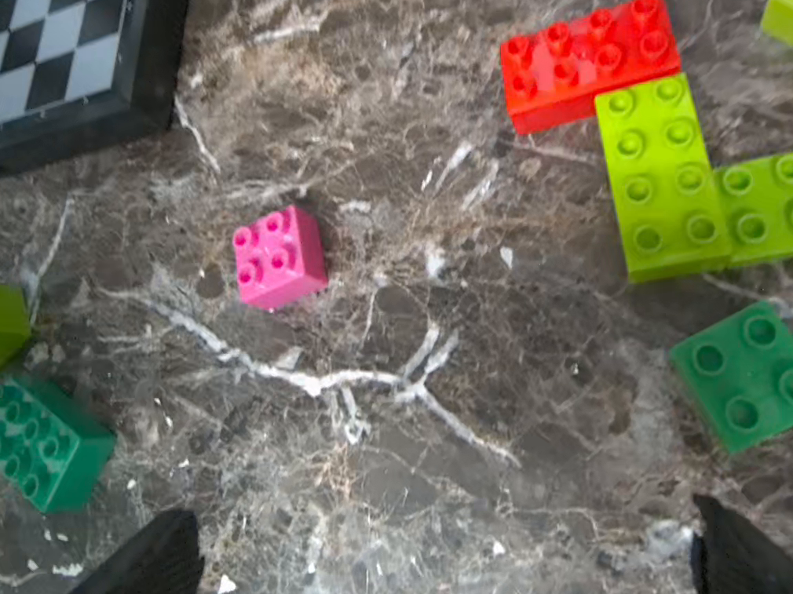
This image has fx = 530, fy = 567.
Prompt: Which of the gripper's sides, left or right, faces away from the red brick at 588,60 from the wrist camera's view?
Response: left

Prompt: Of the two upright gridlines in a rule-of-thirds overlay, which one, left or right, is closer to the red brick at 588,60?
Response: right

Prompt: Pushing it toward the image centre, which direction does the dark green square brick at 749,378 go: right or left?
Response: left

